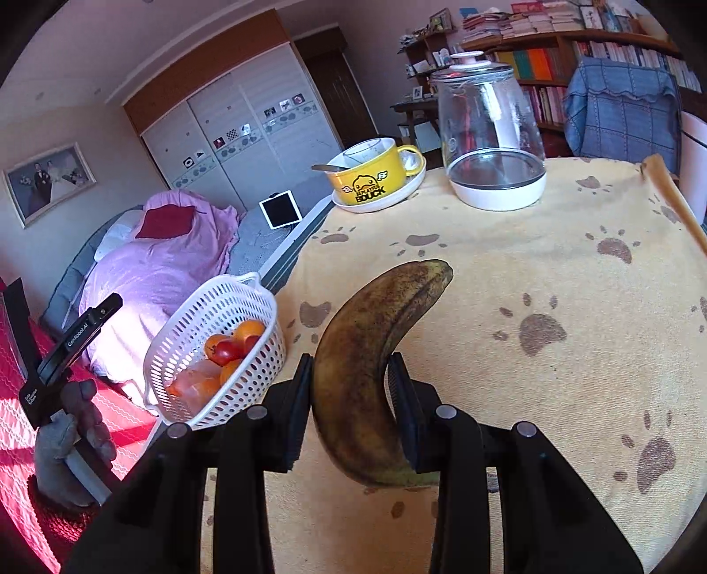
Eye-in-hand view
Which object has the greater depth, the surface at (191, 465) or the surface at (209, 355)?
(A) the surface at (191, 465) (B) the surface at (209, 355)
B
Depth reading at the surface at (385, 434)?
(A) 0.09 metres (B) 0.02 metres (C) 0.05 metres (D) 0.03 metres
A
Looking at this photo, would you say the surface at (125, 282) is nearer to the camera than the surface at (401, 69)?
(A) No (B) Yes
B
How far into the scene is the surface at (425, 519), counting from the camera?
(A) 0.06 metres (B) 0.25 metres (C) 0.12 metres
C
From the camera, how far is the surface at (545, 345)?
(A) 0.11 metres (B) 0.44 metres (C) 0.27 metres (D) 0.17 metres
D
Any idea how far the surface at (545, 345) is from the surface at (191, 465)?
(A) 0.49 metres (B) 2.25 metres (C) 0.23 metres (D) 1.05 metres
C
